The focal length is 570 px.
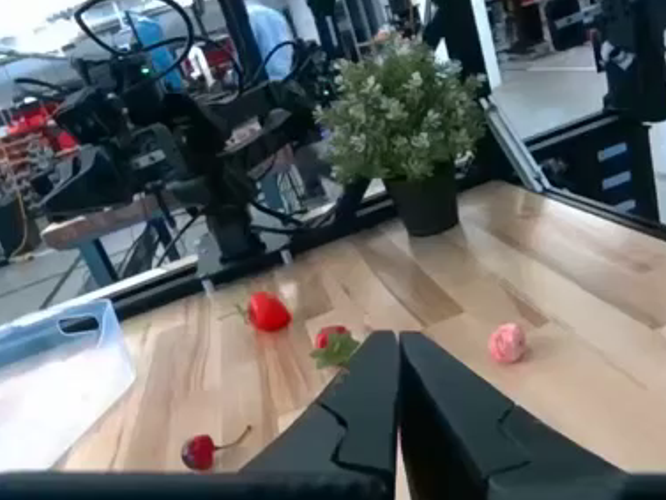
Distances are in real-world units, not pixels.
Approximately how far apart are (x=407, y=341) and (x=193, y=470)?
0.35 meters

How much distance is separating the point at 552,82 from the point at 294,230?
366.7 centimetres

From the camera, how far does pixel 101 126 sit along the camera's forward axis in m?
0.59

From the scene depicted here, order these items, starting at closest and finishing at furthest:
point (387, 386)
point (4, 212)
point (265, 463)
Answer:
1. point (265, 463)
2. point (387, 386)
3. point (4, 212)

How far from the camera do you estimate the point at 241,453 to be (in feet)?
1.32

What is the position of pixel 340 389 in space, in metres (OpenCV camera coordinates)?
(0.001, 0.019, 0.079)

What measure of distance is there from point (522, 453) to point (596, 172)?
0.81 metres

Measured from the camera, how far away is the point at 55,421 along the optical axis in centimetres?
50.0

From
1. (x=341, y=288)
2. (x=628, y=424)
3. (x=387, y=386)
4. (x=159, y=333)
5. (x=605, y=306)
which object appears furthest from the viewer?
(x=159, y=333)

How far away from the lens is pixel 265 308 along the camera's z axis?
56.5 centimetres

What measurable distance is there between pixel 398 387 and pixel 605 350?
0.34 metres

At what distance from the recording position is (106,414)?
1.707 ft

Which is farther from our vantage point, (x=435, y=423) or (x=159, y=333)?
(x=159, y=333)

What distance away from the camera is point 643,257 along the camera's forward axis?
46.6 cm

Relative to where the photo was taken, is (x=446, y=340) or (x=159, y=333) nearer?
(x=446, y=340)

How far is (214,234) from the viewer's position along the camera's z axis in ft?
2.44

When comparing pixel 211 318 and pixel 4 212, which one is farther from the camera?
pixel 4 212

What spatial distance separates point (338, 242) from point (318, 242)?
0.098ft

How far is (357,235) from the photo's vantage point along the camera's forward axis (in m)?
0.74

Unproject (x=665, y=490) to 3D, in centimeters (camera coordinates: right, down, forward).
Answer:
(2.1, 1.5, 3.5)

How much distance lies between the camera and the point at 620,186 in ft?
2.61

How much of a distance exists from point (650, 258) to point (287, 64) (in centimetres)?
58.3

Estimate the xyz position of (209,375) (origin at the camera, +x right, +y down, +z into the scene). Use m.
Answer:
(-0.112, 0.114, 0.522)
